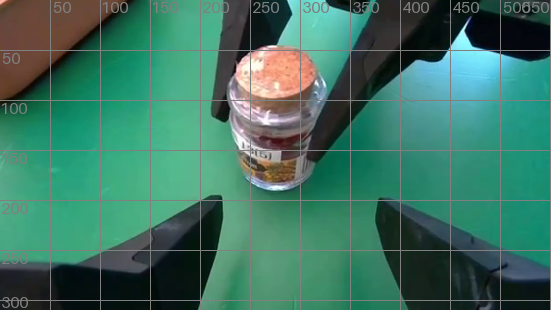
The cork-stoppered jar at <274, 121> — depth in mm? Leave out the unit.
101
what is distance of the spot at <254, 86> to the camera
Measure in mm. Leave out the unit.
101
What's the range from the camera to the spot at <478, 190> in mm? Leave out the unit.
147
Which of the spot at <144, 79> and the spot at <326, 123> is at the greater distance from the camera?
spot at <144, 79>
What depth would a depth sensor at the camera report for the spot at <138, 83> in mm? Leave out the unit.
194
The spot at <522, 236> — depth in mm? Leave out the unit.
134
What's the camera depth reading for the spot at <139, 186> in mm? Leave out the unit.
151
